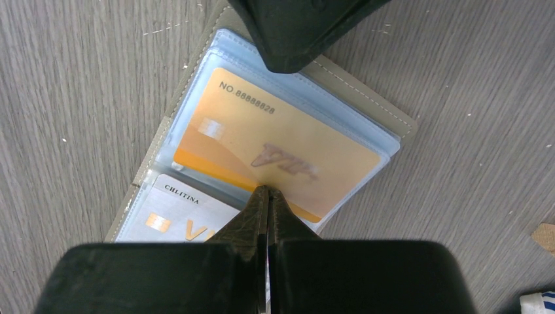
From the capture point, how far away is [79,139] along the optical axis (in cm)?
13.5

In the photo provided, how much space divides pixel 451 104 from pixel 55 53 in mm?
180

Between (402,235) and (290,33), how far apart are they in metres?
0.143

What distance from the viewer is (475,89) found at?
134 millimetres

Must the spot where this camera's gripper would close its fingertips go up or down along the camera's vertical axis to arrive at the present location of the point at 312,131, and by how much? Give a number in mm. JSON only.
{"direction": "up", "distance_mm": 31}

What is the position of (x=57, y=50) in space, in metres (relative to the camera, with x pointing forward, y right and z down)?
(0.117, -0.090, -0.046)

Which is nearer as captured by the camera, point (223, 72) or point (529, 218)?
point (223, 72)

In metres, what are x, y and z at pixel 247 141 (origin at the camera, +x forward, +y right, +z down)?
(0.127, -0.012, -0.008)

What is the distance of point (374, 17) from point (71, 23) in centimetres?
12.4

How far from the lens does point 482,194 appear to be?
16.3 centimetres

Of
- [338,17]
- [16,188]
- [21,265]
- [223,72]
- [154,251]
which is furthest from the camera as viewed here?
[21,265]

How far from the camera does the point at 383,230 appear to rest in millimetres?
172

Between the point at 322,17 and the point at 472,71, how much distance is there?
93 mm

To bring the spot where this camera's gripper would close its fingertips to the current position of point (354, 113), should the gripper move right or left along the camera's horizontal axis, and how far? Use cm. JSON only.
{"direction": "right", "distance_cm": 3.9}

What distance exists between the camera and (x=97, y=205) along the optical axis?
0.153 meters

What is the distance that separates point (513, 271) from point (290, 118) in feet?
0.660

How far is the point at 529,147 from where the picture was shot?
0.150m

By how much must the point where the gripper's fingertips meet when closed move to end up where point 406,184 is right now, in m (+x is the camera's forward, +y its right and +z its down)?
(0.008, 0.076, -0.005)

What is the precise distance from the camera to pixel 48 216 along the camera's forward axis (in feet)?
0.507

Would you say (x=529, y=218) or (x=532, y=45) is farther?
(x=529, y=218)

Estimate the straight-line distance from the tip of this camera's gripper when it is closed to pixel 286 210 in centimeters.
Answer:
4.1

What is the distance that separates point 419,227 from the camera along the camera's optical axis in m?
0.173

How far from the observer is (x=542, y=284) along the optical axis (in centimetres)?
20.3

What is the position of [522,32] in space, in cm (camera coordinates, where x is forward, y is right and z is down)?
(12.3, 10.9, -5.6)

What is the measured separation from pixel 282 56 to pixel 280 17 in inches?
0.63

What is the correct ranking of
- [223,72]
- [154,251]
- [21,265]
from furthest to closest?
[21,265] > [223,72] > [154,251]

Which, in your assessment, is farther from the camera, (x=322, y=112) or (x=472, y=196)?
(x=472, y=196)
